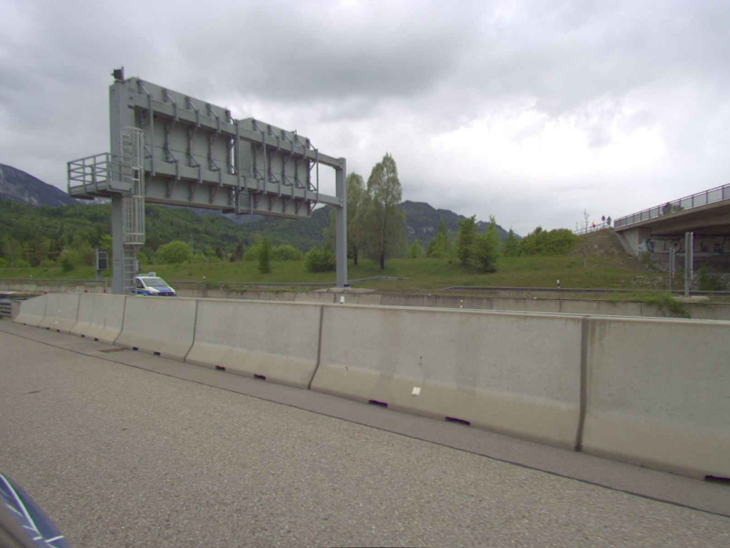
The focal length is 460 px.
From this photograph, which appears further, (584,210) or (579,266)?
(579,266)

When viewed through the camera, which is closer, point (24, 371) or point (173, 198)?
point (24, 371)

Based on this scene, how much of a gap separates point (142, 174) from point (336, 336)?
1588 cm

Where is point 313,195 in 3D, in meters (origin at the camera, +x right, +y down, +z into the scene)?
(-3.14, -4.67, 28.08)

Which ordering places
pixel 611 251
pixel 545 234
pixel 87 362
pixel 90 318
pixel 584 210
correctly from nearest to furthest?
pixel 87 362
pixel 90 318
pixel 584 210
pixel 611 251
pixel 545 234

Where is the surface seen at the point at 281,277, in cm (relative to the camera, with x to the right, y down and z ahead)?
(-1182, 51, 6481)

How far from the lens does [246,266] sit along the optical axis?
254 ft

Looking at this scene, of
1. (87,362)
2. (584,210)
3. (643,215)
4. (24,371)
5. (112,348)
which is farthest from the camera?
(643,215)

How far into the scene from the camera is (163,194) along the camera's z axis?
20.5 m

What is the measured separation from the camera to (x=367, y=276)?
188 feet

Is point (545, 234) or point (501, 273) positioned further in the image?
point (545, 234)

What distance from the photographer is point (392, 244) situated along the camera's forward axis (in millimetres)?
59688

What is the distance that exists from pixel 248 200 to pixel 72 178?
8.37 metres

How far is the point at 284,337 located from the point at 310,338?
601mm

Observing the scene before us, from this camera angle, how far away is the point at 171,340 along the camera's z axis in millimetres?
9184

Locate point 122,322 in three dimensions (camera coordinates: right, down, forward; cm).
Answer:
(-578, 112, 1103)

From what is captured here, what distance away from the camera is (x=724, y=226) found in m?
48.5

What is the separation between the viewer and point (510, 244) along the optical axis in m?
65.4

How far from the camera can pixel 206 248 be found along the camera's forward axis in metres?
76.7

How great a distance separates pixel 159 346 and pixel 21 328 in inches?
401

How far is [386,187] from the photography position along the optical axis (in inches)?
2254

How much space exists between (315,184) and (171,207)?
903 centimetres

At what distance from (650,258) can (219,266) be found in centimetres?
6504
